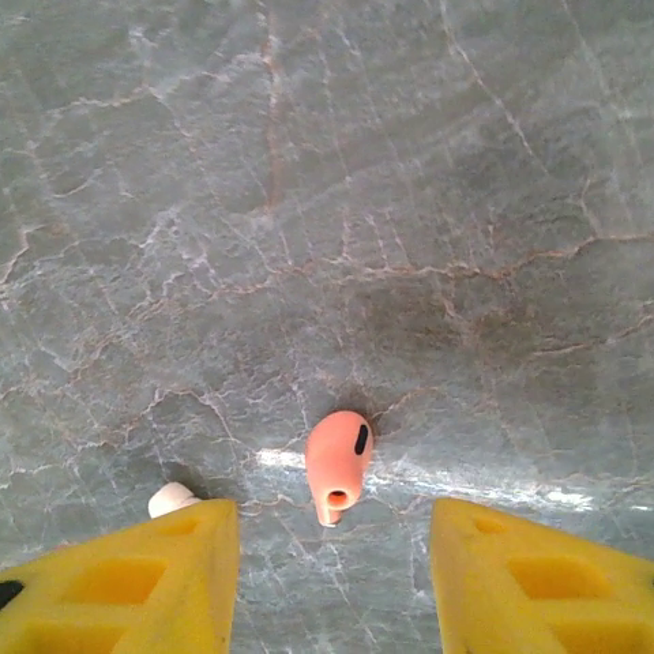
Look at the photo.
The gap from the gripper tips to the white earbud is around 6.9 cm.
